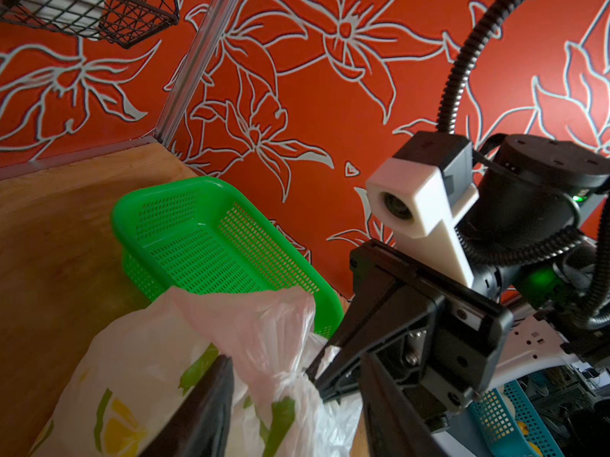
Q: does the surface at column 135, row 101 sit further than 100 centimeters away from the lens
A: nope
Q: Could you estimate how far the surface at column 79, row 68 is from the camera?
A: around 37.1 centimeters
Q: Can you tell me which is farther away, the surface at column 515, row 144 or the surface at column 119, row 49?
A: the surface at column 119, row 49
